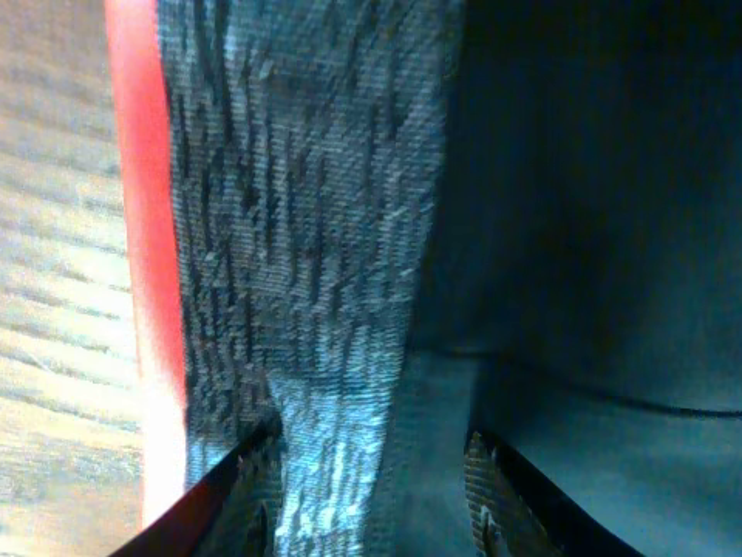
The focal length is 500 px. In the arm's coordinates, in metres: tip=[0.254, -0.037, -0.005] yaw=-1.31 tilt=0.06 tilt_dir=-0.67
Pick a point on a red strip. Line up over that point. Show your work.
Red strip: at (129, 53)
Going straight down, the gripper lands at: (369, 453)
Error right in the picture ≈ -0.033 m
Error up in the picture ≈ 0.070 m
Picture right, in the arm's axes = (cos(yaw), sin(yaw)) = (cos(-1.31), sin(-1.31)) = (0.258, -0.966)
Picture up, in the arm's axes = (-sin(yaw), cos(yaw)) = (0.966, 0.258)
Move = error right × picture right + error up × picture up = -0.033 × (0.258, -0.966) + 0.070 × (0.966, 0.258) = (0.059, 0.050) m
Target = tip + move = (0.254, -0.037) + (0.059, 0.050) = (0.313, 0.013) m
Length of the move = √(0.059² + 0.050²) = 0.077 m
Lined up before moving (within 0.02 m)? 0.077 ≥ 0.02, so no
